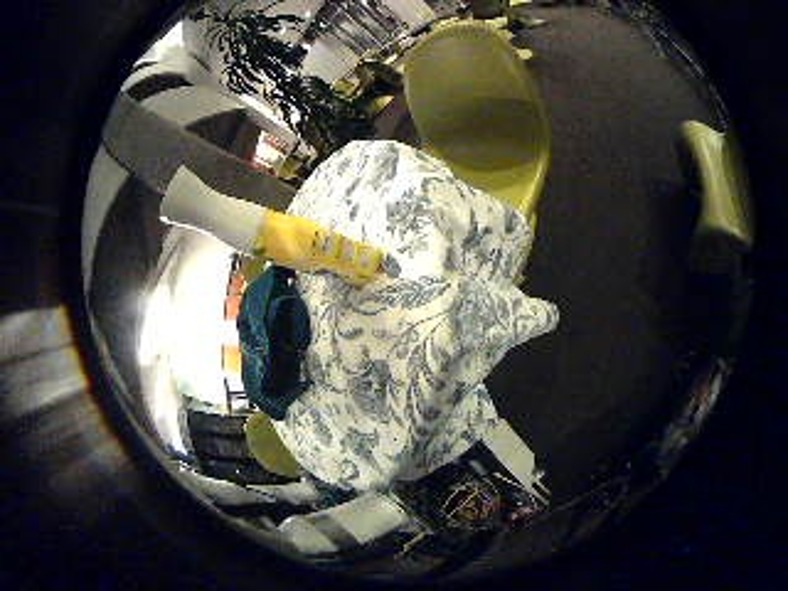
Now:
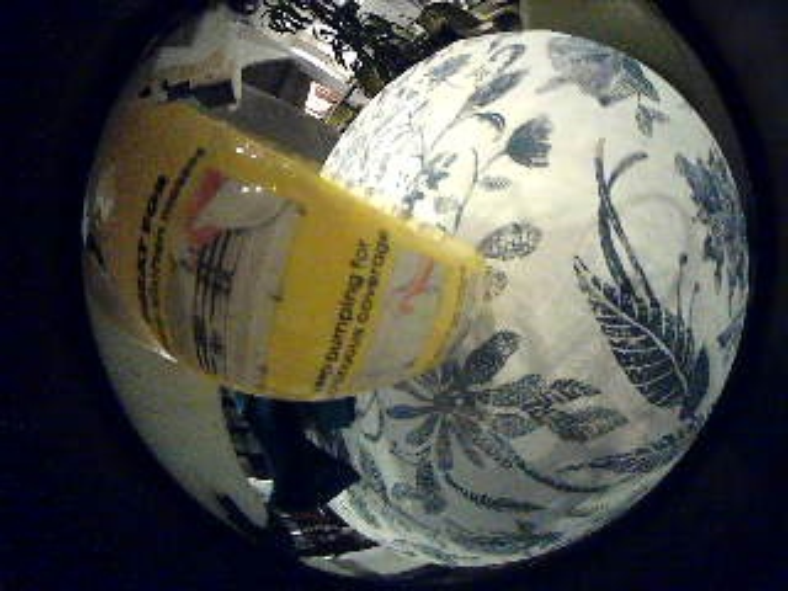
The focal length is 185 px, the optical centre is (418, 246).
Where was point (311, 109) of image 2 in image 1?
[262, 158]
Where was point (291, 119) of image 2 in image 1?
[247, 176]
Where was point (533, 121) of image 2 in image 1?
[356, 203]
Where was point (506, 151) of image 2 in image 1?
[348, 216]
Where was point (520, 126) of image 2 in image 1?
[353, 206]
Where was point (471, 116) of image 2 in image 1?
[344, 201]
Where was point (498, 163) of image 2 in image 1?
[346, 221]
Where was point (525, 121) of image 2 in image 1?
[355, 204]
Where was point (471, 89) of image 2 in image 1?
[347, 185]
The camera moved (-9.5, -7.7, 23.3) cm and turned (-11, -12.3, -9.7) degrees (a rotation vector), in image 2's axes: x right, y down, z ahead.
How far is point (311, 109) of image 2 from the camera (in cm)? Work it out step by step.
Match in image 1: (262, 158)
Lens distortion: too large to triangulate
Estimated depth ≈ 358.5 cm
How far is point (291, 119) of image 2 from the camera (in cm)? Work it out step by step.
Match in image 1: (247, 176)
Lens distortion: too large to triangulate
Estimated depth ≈ 114.3 cm
